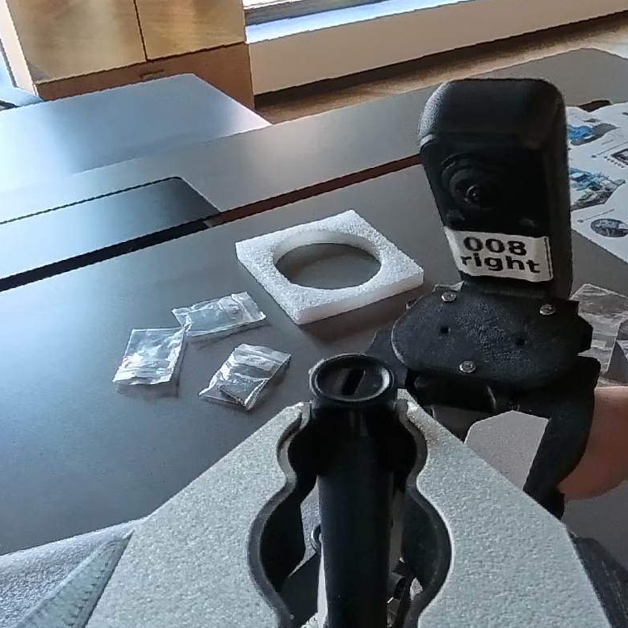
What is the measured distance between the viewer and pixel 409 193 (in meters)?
0.69

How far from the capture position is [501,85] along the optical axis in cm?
22.0

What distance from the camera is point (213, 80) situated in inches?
130.95

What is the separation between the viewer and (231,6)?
3254 mm

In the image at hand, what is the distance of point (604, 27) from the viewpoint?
5.11 m

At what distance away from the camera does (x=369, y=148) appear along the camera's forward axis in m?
0.79
